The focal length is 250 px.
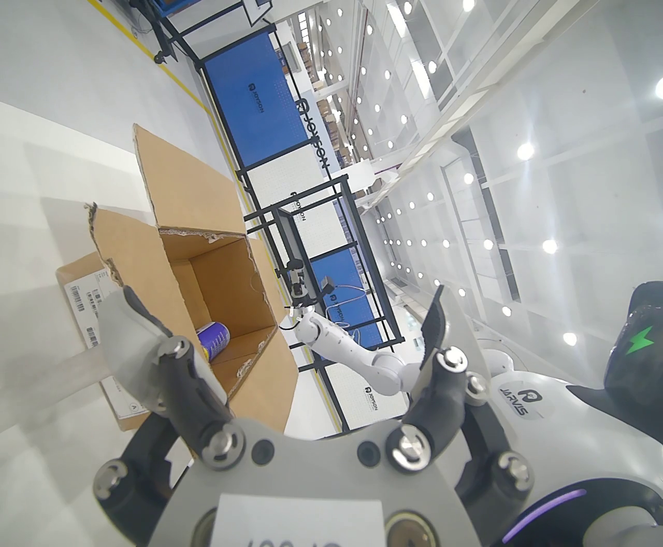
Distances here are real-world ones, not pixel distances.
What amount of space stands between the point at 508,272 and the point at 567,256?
113.0cm

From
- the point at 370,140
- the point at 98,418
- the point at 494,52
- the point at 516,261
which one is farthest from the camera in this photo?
the point at 370,140

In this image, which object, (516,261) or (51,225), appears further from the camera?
(516,261)

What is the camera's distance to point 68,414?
25.3cm

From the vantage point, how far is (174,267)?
0.533 m

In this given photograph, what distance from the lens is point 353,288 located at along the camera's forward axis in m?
3.380

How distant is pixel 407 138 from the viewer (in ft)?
16.753

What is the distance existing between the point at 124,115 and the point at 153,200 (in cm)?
186.2

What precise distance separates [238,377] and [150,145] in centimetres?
32.7

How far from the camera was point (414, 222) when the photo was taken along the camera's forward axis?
625.6 centimetres

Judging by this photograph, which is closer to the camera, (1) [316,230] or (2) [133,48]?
(2) [133,48]

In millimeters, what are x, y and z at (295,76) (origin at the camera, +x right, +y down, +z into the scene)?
(-282, -2668, 3172)

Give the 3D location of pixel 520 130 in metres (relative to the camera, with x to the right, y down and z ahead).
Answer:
(3.174, -2.297, 3.634)

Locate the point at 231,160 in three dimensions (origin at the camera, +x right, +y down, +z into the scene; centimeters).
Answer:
(-109.6, -151.8, 315.2)

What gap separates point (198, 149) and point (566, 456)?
294.9 cm

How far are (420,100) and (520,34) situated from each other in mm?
1716

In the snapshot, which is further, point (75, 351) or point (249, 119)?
point (249, 119)

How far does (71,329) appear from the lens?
288mm

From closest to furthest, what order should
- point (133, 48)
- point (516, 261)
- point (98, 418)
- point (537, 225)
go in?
point (98, 418) < point (133, 48) < point (537, 225) < point (516, 261)

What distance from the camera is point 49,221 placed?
30.5cm

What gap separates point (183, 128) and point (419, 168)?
501.0cm

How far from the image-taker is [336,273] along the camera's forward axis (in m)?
3.374

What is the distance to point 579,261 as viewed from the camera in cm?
346.6
